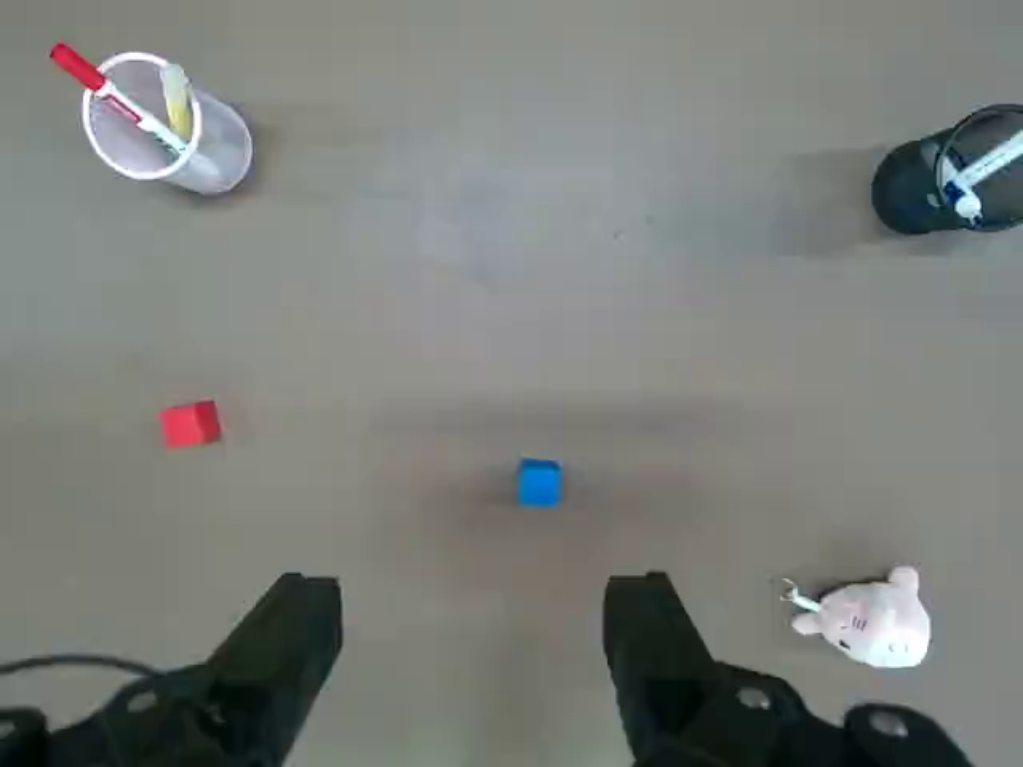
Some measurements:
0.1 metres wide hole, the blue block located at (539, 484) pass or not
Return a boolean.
true
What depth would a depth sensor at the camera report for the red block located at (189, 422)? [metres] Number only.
0.560
